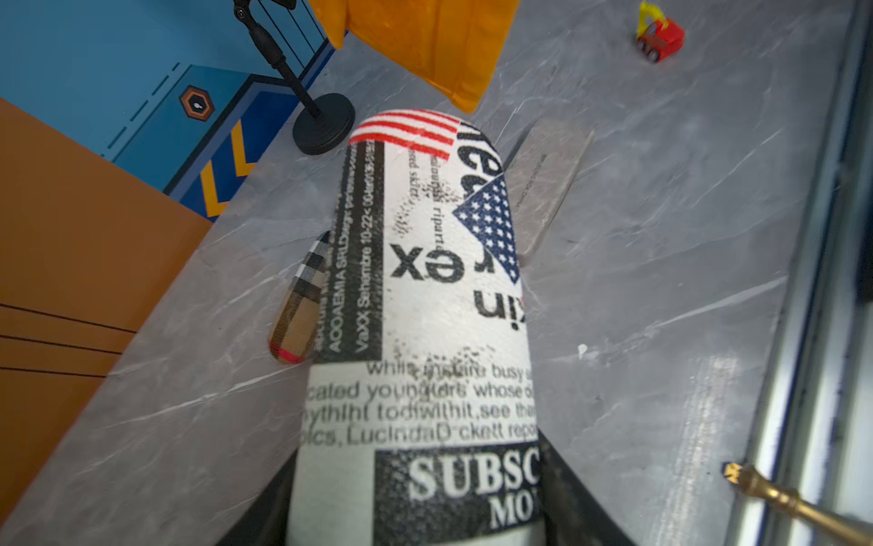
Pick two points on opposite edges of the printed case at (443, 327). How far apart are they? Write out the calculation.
True size: about 5.6 cm
Endpoints: (318, 327), (526, 327)
Size in pixels = 526 - 318 = 208 px
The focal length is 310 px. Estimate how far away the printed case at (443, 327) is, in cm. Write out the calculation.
Distance from the camera = focal length * true size / size in pixels = 310 * 5.6 / 208 = 8.3 cm
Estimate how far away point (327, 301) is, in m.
0.079
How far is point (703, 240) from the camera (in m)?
0.293
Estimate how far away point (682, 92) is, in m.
0.354
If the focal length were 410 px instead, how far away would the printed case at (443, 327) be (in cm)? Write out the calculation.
Distance from the camera = focal length * true size / size in pixels = 410 * 5.6 / 208 = 11.0 cm
